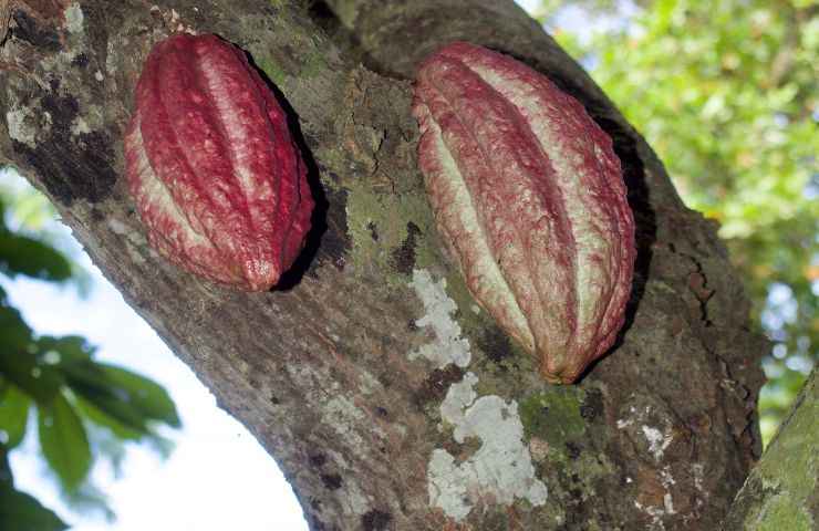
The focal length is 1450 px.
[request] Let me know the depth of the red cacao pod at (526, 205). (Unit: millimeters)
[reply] Roughly 704 mm from the viewpoint.
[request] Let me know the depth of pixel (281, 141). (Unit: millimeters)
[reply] Roughly 711 mm from the viewpoint.
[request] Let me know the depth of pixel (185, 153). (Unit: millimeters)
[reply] Roughly 701 mm from the viewpoint.
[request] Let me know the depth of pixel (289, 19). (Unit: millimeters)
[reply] Roughly 796 mm from the viewpoint.
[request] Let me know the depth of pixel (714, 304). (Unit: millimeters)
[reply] Roughly 835 mm from the viewpoint.
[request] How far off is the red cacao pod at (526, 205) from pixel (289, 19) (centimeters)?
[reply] The distance is about 18.6 cm.
